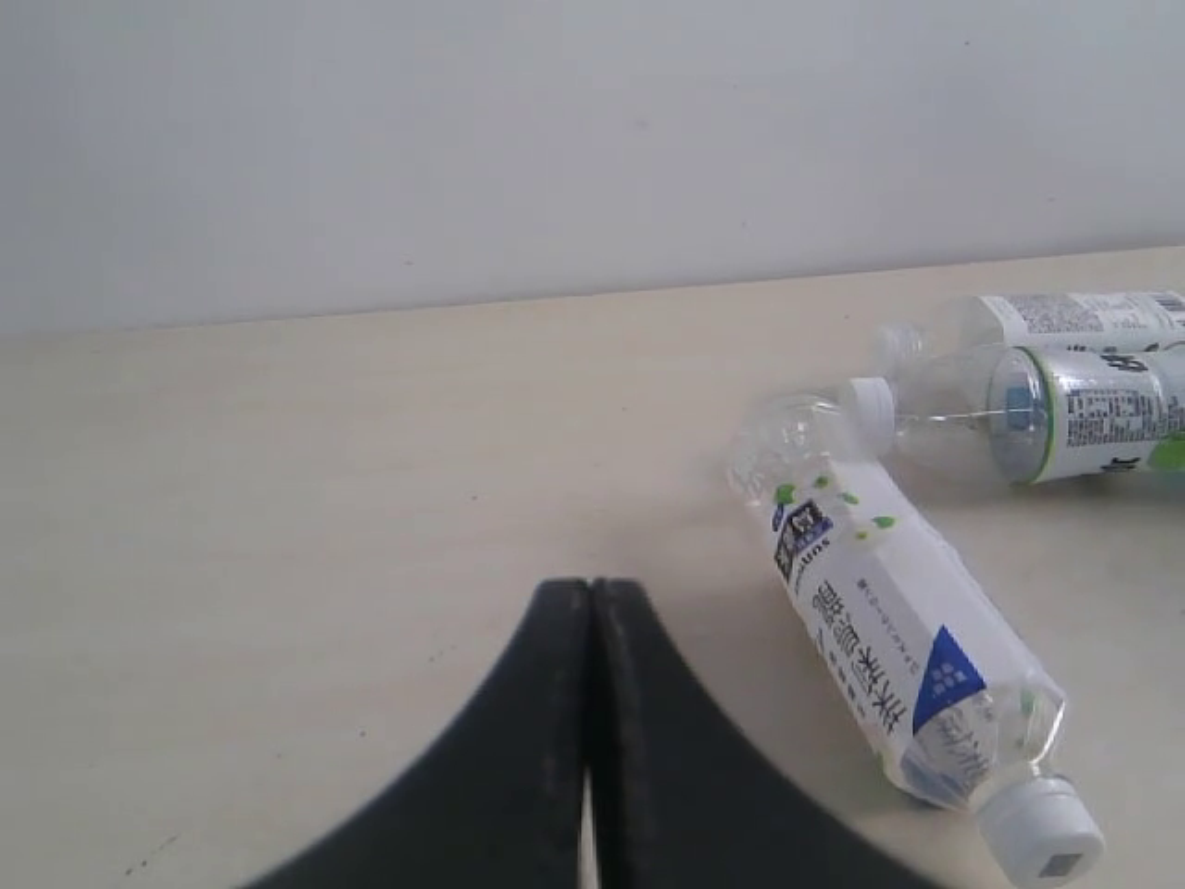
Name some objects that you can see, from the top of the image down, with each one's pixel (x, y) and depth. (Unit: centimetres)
- plastic bottle: [1134, 321], 49.5 cm
- plastic bottle: [1015, 413], 44.8 cm
- plastic bottle: [952, 704], 29.7 cm

